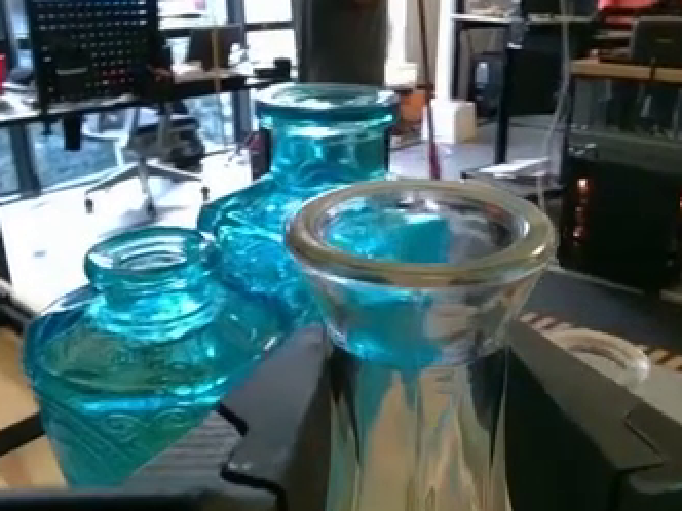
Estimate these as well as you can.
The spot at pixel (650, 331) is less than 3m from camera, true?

Yes.

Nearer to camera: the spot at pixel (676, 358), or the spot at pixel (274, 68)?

The spot at pixel (676, 358).

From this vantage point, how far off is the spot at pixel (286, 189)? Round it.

Approx. 0.2m.

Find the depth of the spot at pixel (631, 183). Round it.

Approx. 2.6m.

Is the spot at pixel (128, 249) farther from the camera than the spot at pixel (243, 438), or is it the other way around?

The spot at pixel (128, 249).

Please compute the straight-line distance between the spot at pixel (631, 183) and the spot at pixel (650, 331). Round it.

Approx. 0.6m.

